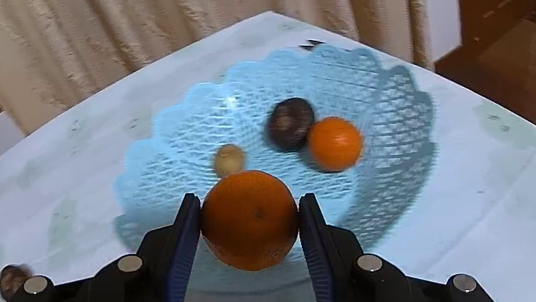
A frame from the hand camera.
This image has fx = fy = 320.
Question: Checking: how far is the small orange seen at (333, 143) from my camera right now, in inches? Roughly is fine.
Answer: 8 in

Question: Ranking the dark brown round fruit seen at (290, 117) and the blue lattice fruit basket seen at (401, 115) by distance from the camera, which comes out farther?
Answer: the dark brown round fruit

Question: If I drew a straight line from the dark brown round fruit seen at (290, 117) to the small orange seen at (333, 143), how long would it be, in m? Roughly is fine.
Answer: 0.05 m

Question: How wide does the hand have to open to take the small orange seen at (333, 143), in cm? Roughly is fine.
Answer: 4 cm

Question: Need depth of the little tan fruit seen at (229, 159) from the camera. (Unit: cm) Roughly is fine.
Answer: 25 cm

